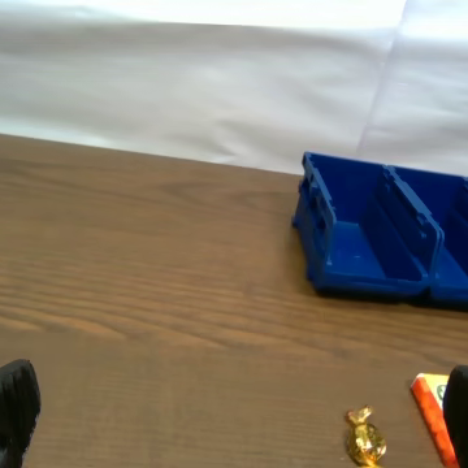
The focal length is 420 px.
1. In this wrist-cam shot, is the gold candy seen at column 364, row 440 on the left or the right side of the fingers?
right
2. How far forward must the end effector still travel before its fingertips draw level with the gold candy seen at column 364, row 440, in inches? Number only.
4.4
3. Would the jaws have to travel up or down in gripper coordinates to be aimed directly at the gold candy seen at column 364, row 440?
down
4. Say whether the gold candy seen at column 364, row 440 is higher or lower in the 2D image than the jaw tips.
lower
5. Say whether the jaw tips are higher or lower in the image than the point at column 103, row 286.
lower
